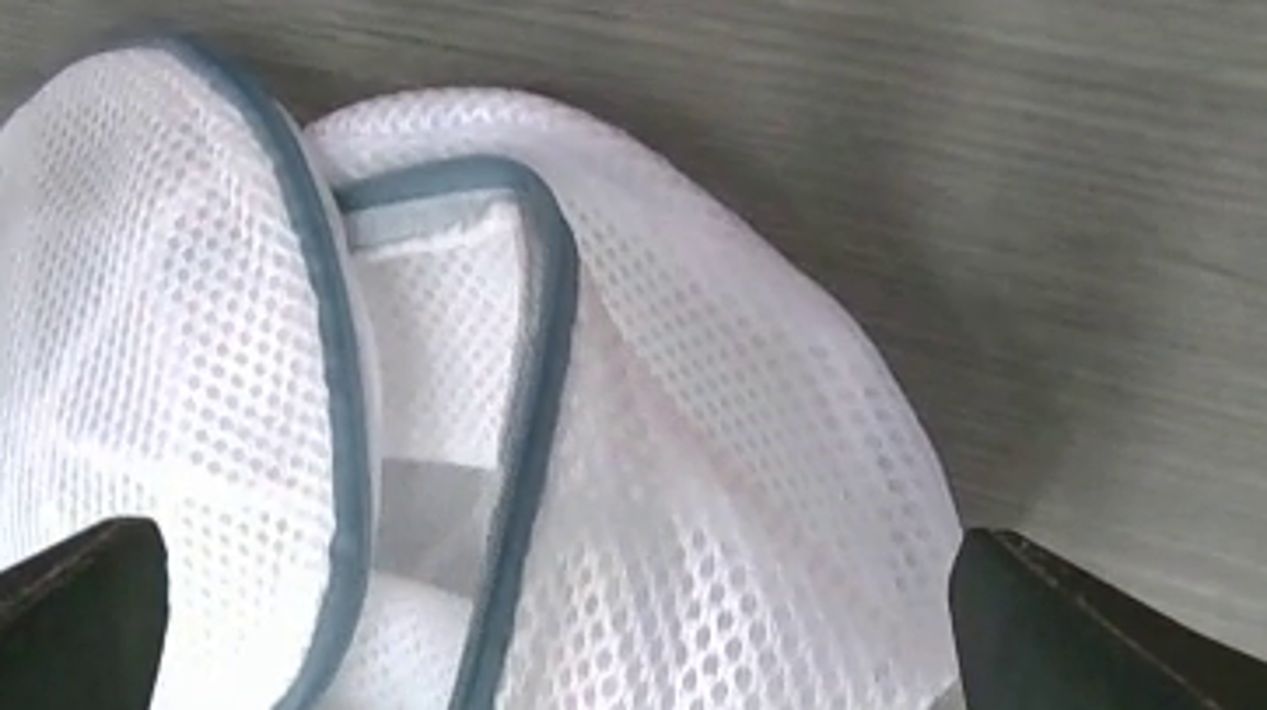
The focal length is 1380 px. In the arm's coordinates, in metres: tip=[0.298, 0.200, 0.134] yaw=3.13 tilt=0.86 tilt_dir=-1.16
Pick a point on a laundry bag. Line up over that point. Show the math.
Laundry bag: pixel (558, 519)
Spot straight below the gripper: (698, 485)
Offset right in the picture ≈ -0.016 m
Offset up in the picture ≈ -0.003 m
Picture right, in the arm's axes = (cos(yaw), sin(yaw)) = (cos(3.13), sin(3.13)) = (-1.000, 0.012)
Picture up, in the arm's axes = (-sin(yaw), cos(yaw)) = (-0.012, -1.000)
Move = offset right × picture right + offset up × picture up = -0.016 × (-1.000, 0.012) + (-0.003) × (-0.012, -1.000) = (0.016, 0.003) m
Goal = tip + move = (0.298, 0.200) + (0.016, 0.003) = (0.314, 0.203) m
Distance to move = √(0.016² + 0.003²) = 0.016 m
Lined up to begin with (within 0.02 m)? 0.016 < 0.02, so yes
